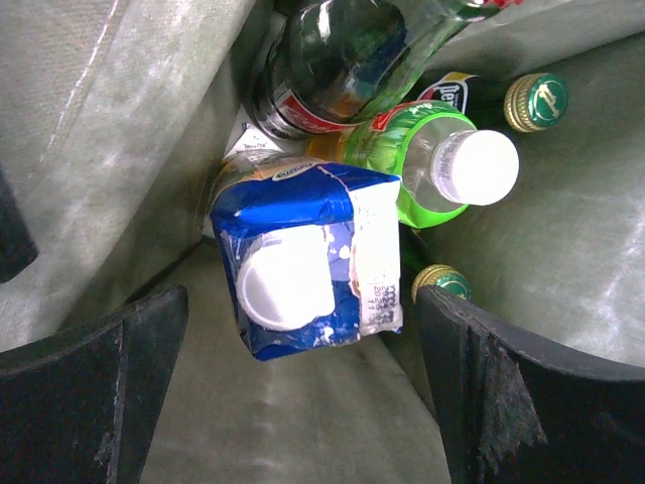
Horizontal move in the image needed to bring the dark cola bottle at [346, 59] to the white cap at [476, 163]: right.
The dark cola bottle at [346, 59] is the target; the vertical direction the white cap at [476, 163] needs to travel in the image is up.
